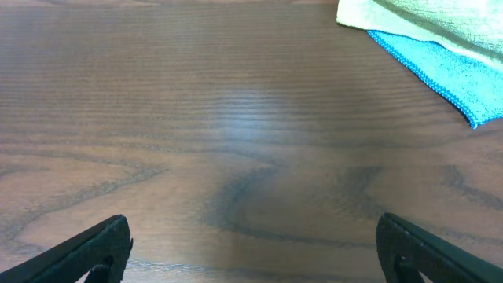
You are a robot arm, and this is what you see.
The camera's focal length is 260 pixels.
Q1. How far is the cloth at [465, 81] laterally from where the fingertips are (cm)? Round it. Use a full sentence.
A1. Seen from the wrist camera, the cloth at [465, 81] is offset from the fingertips by 18 cm to the right.

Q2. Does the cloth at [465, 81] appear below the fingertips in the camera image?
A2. No.

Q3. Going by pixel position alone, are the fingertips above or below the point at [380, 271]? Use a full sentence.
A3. In the photo, the fingertips are above the point at [380, 271].

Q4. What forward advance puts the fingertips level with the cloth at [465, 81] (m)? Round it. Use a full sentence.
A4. Only counting the approach direction, the cloth at [465, 81] is forward of the fingertip plane by 0.15 m.

